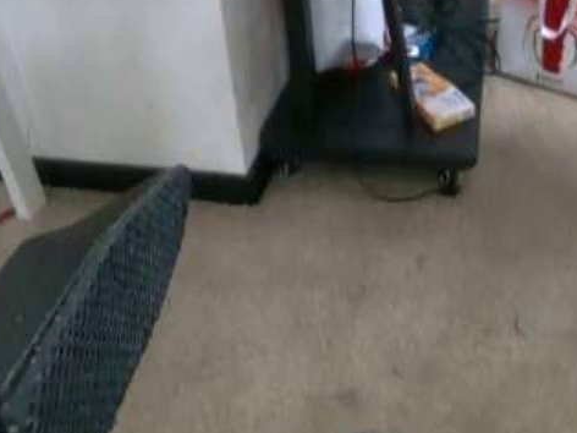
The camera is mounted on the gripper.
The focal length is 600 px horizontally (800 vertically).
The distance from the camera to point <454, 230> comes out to 992 mm.
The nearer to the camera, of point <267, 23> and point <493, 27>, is point <267, 23>.
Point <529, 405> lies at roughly 748 mm from the camera.
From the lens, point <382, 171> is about 1134 mm away.
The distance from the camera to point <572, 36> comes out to 1150 mm.
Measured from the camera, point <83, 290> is 86 mm away.
